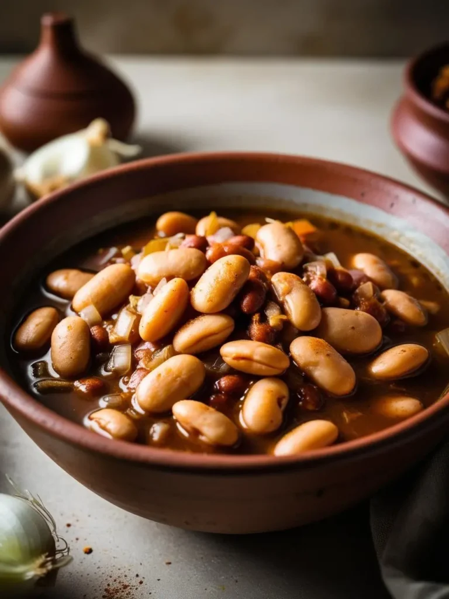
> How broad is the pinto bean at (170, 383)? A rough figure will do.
11 millimetres
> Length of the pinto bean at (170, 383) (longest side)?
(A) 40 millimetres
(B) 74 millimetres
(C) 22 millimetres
C
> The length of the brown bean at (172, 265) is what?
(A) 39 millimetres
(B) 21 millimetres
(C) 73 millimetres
B
